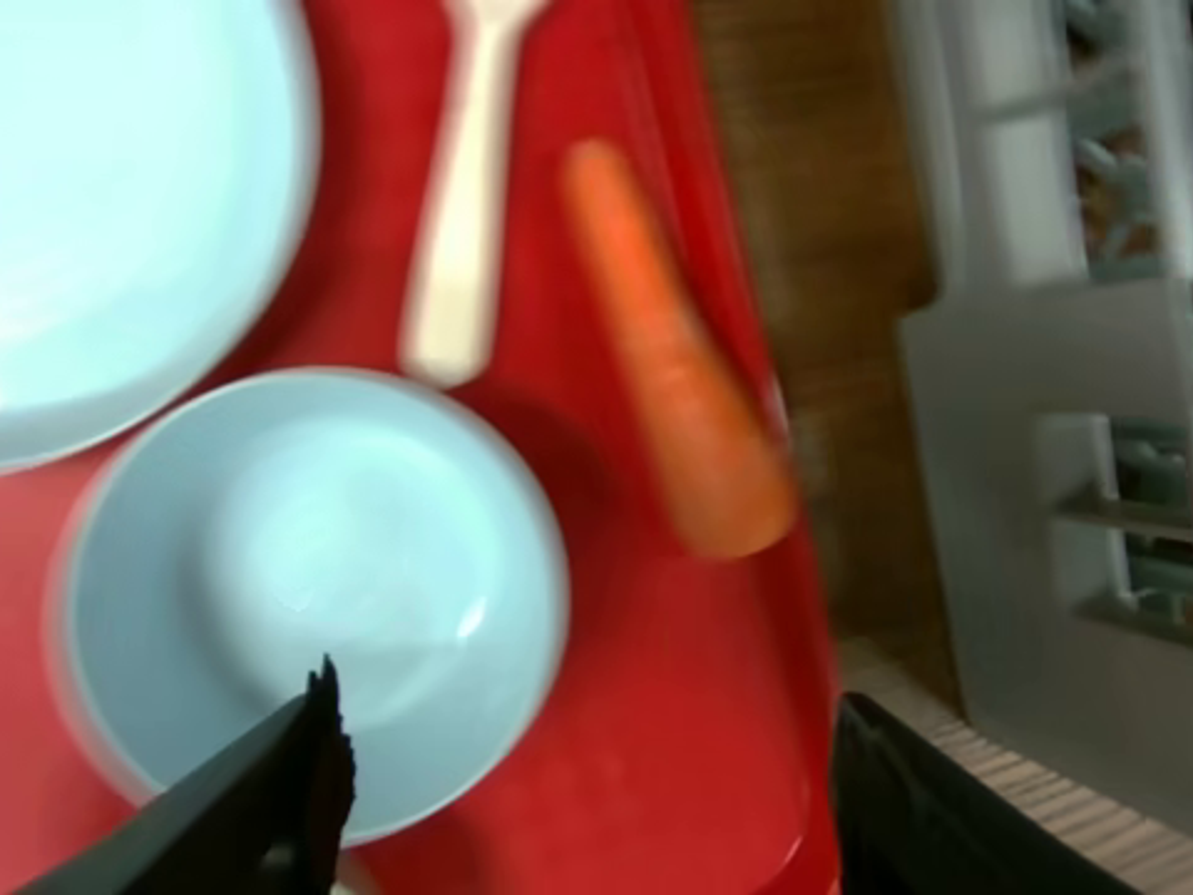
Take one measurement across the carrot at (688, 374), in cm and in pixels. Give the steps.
Physical size ≈ 12.6 cm
Edges: (612, 147), (748, 553)
Size in the image = √((748 − 612)² + (553 − 147)²) = 428 px
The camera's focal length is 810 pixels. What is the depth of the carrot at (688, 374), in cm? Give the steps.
Distance = focal length × physical size / size in the image = 810 × 12.6 / 428 = 23.8 cm
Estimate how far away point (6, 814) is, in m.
0.229
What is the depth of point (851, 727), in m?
0.088
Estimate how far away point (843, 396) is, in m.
0.279
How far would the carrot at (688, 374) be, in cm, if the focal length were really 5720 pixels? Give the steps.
Distance = focal length × physical size / size in the image = 5720 × 12.6 / 428 = 168.4 cm
